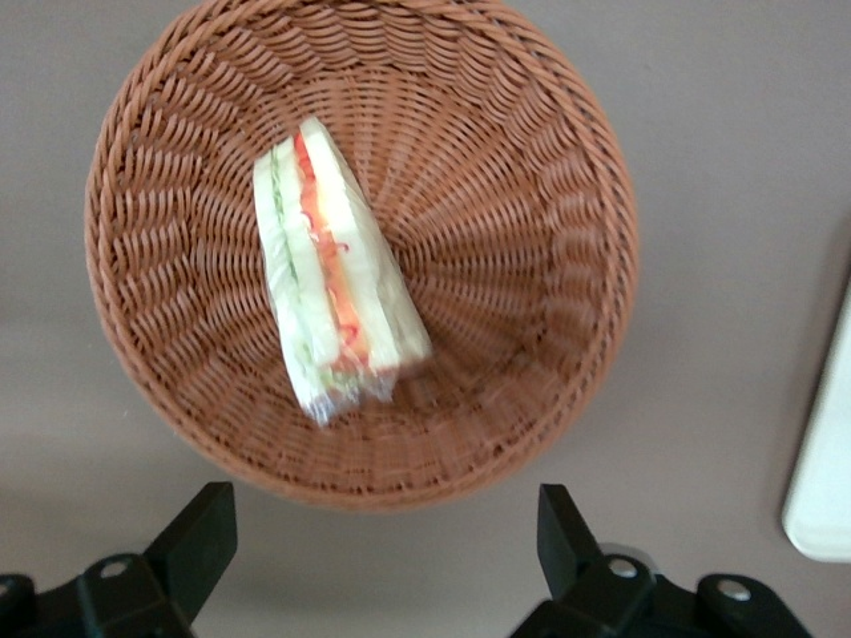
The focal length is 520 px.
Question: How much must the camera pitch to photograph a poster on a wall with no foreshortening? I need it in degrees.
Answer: Roughly 74°

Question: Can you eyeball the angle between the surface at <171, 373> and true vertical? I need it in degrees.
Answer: Roughly 27°

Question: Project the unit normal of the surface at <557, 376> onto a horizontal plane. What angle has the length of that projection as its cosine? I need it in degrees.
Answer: Roughly 25°

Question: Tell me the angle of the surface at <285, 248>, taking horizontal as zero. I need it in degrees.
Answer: Roughly 46°

